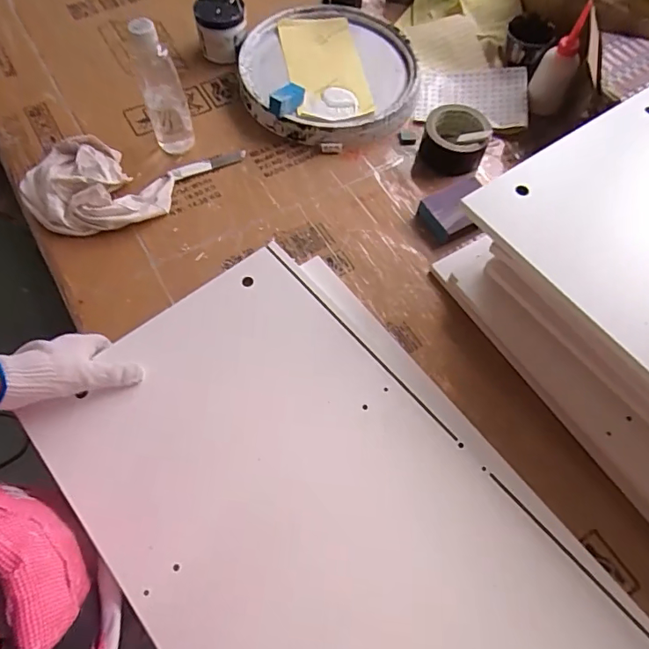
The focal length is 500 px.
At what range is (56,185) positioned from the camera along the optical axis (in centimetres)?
62.9

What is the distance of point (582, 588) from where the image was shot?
1.557ft

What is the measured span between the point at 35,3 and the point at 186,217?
49.8 cm

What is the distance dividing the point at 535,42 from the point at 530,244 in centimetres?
38.5

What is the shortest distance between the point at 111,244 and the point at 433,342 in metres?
0.441

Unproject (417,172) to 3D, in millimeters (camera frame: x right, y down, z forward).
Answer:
(144, -236, 775)

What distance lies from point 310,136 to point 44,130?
0.382 metres

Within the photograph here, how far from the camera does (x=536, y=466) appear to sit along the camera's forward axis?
22.18 inches

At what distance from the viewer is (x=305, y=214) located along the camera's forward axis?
0.709 metres

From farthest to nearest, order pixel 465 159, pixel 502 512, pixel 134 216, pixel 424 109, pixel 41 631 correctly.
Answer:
1. pixel 424 109
2. pixel 465 159
3. pixel 134 216
4. pixel 502 512
5. pixel 41 631

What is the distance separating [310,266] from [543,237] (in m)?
0.279

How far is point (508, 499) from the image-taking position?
1.671 ft

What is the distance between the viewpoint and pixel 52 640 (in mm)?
363

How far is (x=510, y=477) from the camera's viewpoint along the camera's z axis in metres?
0.520

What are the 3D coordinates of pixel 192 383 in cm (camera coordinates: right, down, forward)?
(-15.0, 6.7, 56.5)

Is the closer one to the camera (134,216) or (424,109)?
(134,216)

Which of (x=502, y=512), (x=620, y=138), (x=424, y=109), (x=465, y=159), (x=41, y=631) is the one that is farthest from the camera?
(x=424, y=109)

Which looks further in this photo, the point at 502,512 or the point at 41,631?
the point at 502,512

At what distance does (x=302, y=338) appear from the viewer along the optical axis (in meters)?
0.584

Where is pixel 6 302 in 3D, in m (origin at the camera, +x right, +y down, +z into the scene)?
(-0.957, -0.065, 1.499)

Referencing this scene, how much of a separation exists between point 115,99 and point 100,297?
13.34 inches

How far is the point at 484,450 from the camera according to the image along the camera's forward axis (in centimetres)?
53.0
